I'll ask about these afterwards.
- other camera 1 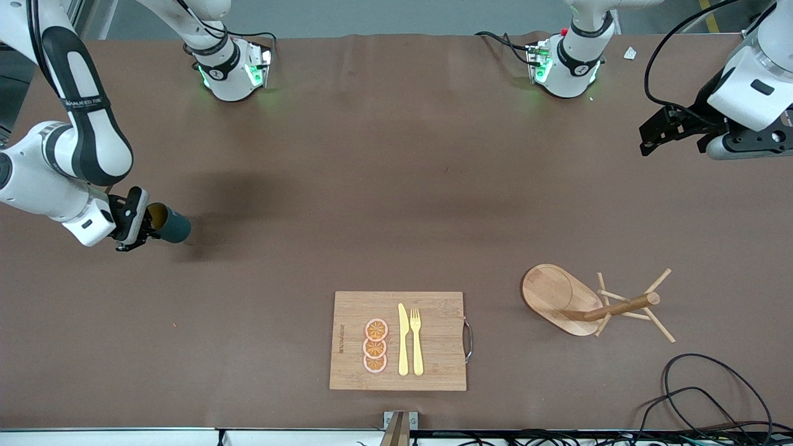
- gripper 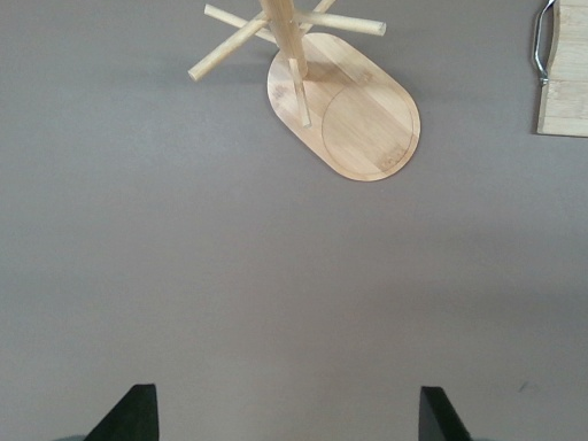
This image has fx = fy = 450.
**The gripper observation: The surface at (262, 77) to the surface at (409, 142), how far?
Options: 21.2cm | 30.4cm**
21.2cm

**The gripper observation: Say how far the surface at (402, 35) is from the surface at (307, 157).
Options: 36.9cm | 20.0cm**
20.0cm

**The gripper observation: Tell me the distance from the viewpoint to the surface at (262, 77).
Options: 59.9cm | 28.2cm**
59.9cm

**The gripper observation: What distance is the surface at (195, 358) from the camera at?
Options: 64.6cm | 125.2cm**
64.6cm

